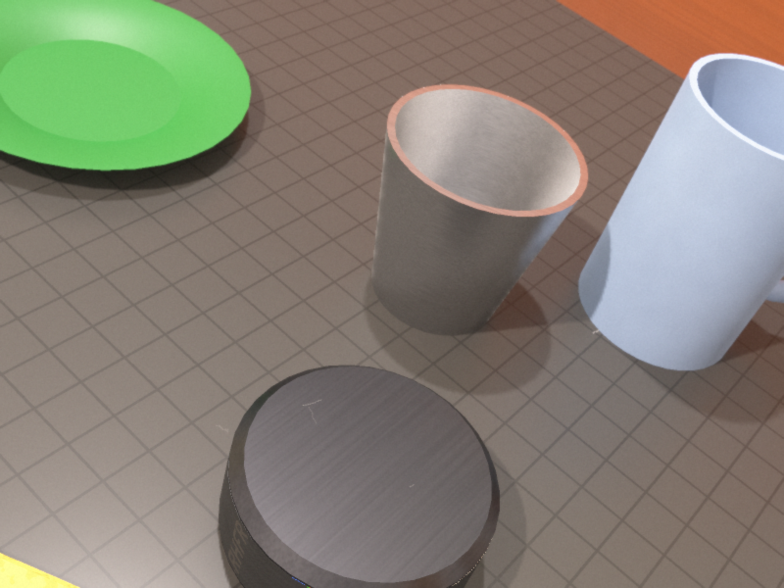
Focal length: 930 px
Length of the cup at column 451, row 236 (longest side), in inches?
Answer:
roughly 3.8 inches
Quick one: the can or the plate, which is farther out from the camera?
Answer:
the plate
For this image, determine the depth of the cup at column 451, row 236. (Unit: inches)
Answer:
roughly 13.1 inches
